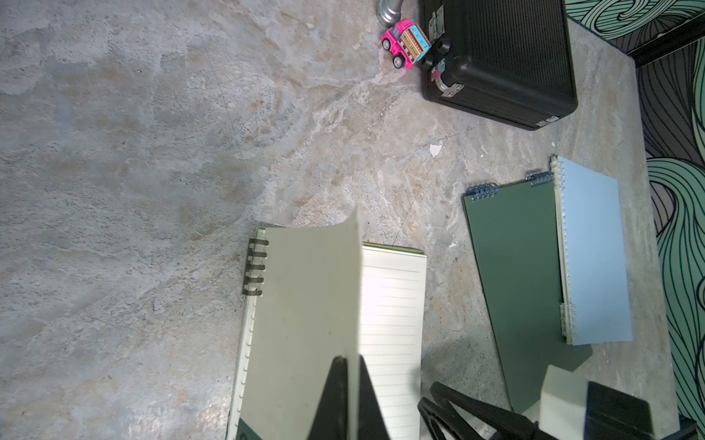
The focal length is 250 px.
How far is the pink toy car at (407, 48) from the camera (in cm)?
26.7
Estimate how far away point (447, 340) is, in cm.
28.5
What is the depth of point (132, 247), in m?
0.186
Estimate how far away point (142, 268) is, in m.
0.187
